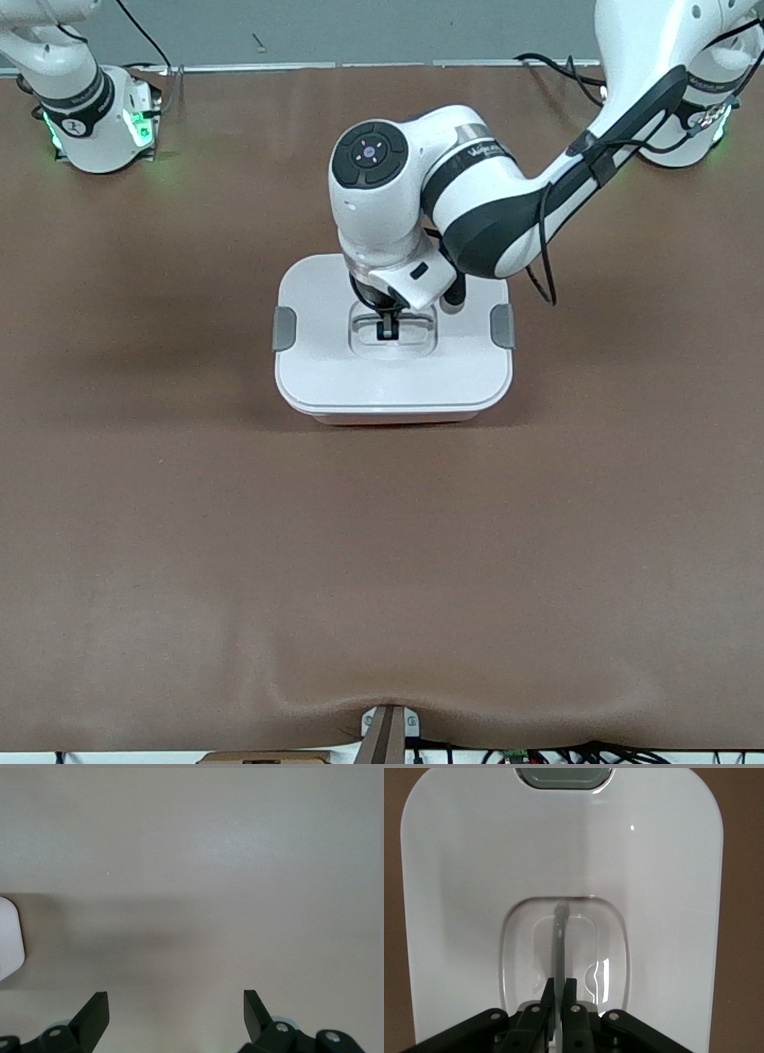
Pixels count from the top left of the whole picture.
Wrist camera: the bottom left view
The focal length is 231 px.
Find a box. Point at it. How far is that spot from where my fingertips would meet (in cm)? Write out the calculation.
Where the fingertips would meet: pixel (176, 995), depth ≈ 16.4 cm
Box: pixel (9, 939), depth ≈ 52.7 cm
Ahead = object depth - fingertip depth = 52.7 - 16.4 = 36.3 cm
Right of the fingertips ≈ -41.1 cm
Down from the fingertips ≈ 0.6 cm
Distance = √(ahead² + right² + down²) = √(36.3² + (-41.1)² + 0.6²) = 54.8 cm
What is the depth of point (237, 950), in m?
0.580
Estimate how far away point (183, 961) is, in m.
0.590
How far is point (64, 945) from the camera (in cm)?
59.1
